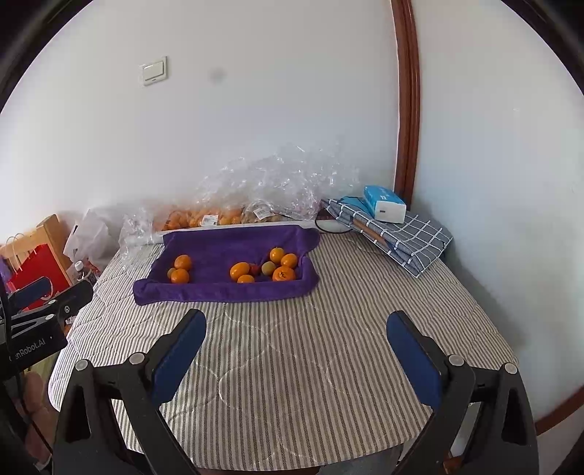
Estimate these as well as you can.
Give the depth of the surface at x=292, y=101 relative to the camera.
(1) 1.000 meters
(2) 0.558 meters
2

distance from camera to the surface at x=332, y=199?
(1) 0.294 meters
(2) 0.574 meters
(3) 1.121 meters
2

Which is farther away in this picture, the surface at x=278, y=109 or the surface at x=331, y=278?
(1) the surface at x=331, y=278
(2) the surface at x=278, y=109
2

